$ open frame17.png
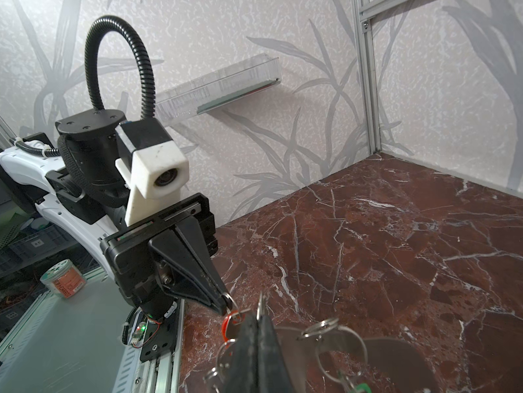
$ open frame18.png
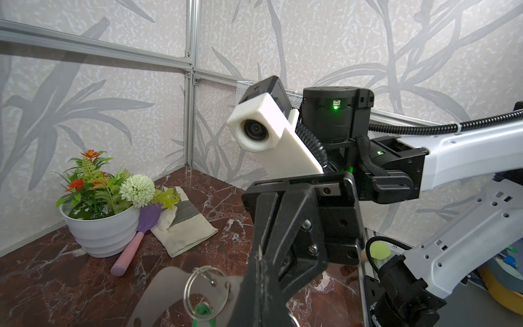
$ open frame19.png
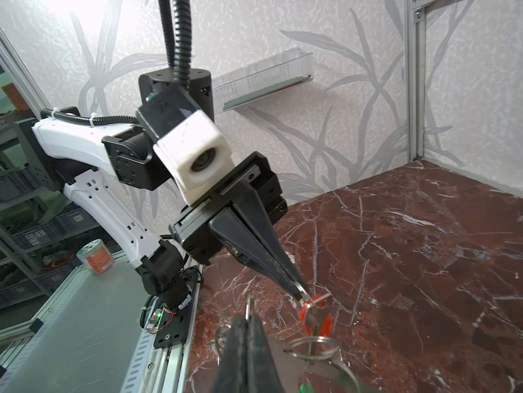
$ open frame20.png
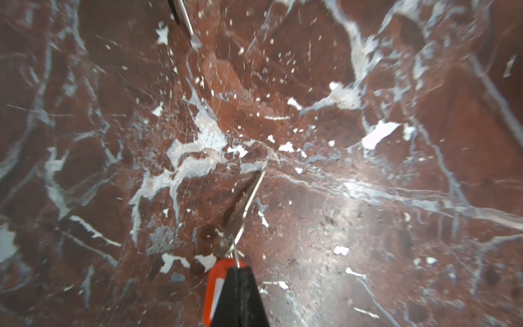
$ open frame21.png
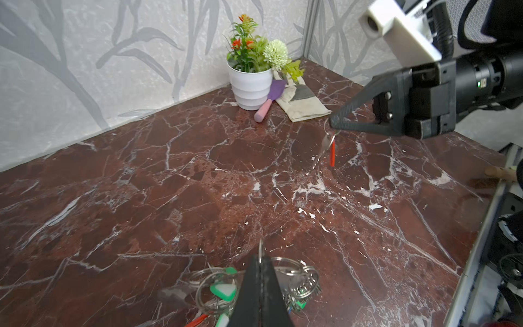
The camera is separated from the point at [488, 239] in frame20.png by 15.4 centimetres.
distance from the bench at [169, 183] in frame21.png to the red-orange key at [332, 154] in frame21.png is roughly 37.2 centimetres
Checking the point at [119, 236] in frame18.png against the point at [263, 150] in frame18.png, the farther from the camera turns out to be the point at [119, 236] in frame18.png.
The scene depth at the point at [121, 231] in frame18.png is 38.7 centimetres.
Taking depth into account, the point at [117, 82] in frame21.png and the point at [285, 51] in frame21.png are 43.6 centimetres apart.
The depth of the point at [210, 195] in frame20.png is 13.6 centimetres.
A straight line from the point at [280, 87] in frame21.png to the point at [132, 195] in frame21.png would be 47.5 centimetres long.
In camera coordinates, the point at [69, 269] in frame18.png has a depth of 36.8 centimetres.
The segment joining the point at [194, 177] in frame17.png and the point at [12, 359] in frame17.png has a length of 63.8 centimetres.
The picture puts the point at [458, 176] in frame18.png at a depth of 22.5 centimetres.
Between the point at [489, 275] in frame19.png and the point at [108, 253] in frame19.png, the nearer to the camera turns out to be the point at [489, 275] in frame19.png.
